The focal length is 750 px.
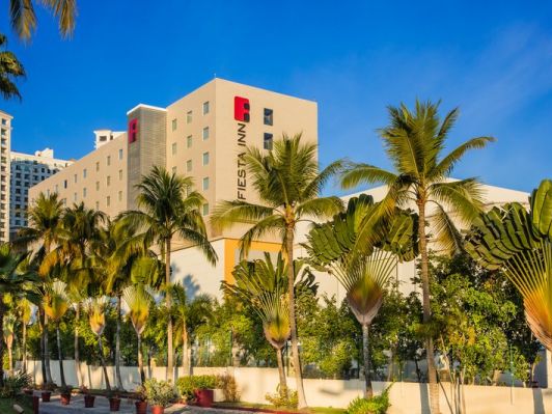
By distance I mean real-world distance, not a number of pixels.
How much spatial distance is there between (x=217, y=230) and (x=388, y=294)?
8.51 meters

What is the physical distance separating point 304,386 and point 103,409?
9.97 meters

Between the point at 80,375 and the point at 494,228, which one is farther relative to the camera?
the point at 80,375

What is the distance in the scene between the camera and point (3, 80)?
111ft

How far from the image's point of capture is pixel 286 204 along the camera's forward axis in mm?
32155

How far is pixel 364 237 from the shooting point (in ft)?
90.2

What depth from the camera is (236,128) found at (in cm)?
6820

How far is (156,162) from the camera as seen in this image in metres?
75.1

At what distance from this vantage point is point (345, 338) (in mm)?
35022

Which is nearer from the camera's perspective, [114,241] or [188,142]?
[114,241]

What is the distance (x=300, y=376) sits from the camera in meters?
32.2

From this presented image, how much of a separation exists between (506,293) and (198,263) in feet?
122

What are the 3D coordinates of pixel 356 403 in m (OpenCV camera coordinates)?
(3.05, 7.45, 28.32)

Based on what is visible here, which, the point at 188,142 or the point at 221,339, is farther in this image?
the point at 188,142

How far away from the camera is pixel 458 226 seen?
40.3m

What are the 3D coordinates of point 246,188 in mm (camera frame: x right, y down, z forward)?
(-2697, -1704, 68008)

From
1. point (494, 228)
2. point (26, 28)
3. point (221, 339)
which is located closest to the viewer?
point (26, 28)

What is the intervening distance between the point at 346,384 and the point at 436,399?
8227 mm

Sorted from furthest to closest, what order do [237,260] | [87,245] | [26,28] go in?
1. [237,260]
2. [87,245]
3. [26,28]

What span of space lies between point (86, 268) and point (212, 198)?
21.3 m

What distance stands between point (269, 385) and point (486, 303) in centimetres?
1449

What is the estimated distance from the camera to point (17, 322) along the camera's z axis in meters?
70.3

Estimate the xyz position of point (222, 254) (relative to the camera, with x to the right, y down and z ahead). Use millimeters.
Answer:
(-4391, 3922, 61294)
